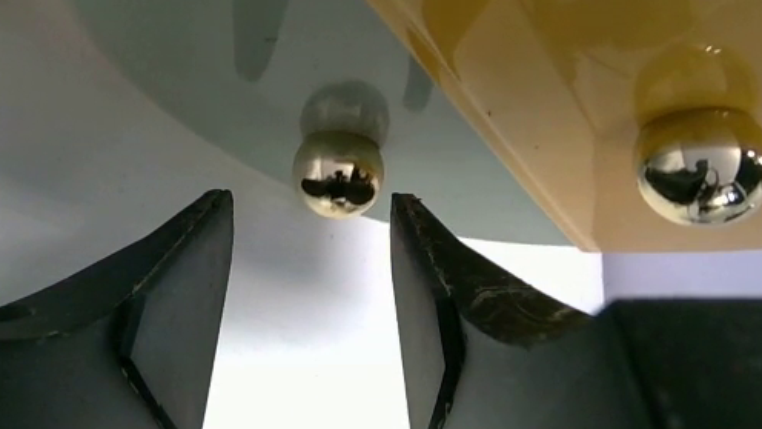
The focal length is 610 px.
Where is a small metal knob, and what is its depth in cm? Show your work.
Location: (705, 160)
Edges: (705, 109), (705, 225)
Size in pixels = 225 - 109 = 116 px
Real size ≈ 2.1 cm
Distance = focal length * real size / size in pixels = 610 * 2.1 / 116 = 11.0 cm
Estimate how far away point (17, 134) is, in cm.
14.3
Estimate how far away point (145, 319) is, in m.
0.083
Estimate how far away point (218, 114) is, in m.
0.143
